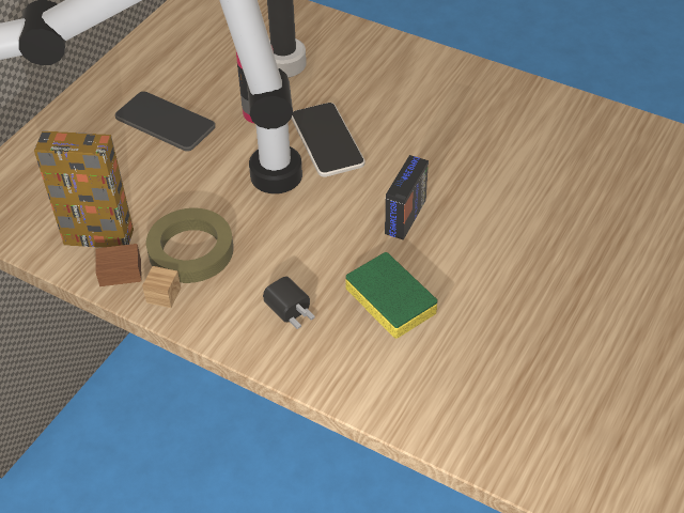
[request] Work out how far the box located at (84, 188) is from the camera's viewpoint. Answer in m.
[reply] 1.35 metres
[request] Give me the range from the camera to the spot at pixel (22, 511). Answer in m.
[reply] 2.05 metres
[request] distance the phone located at (165, 121) and the sponge located at (391, 294)
Answer in m.
[reply] 0.49 metres
[request] How much further away from here is the phone located at (165, 121) than the sponge located at (391, 294) (m)?
[reply] 0.25 metres
[request] Which is the more distant of the spot at pixel (284, 181) and the spot at pixel (338, 409)?
[reply] The spot at pixel (284, 181)
[request] Can you measure the spot at pixel (162, 49) to the box located at (84, 188) (m)?
[reply] 0.45 metres
